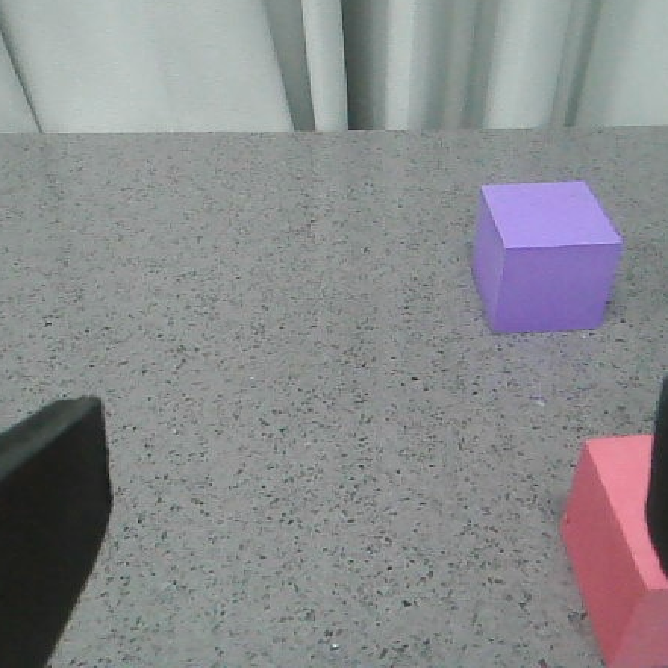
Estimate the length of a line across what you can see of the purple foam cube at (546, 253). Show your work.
True size: about 8.1 cm
Edges: (546, 184), (546, 329)
Size in pixels = 329 - 184 = 145 px
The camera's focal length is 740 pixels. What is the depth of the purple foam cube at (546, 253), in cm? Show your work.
Distance from the camera = focal length * true size / size in pixels = 740 * 8.1 / 145 = 41.3 cm
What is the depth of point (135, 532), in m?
0.31
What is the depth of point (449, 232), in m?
0.49
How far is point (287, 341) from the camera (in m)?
0.40
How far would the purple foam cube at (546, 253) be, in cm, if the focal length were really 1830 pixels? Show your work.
Distance from the camera = focal length * true size / size in pixels = 1830 * 8.1 / 145 = 102.2 cm
